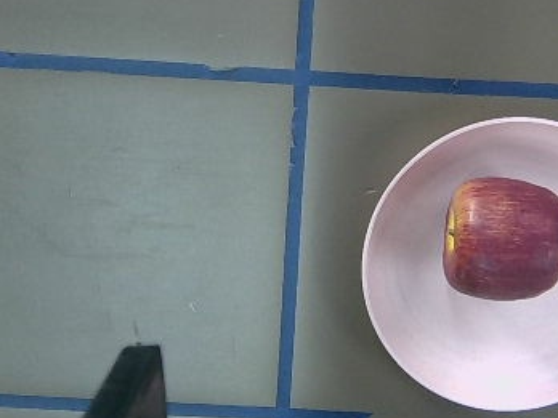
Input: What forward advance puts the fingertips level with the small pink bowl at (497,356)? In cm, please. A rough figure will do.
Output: 33
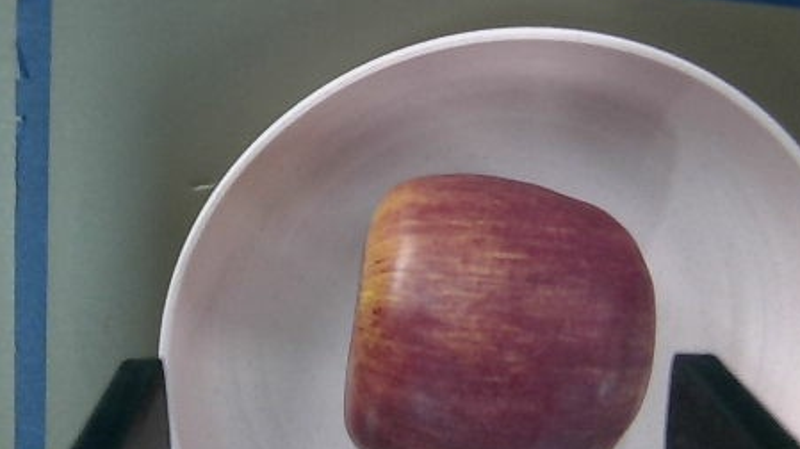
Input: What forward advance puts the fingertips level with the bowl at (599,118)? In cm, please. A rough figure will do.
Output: 8
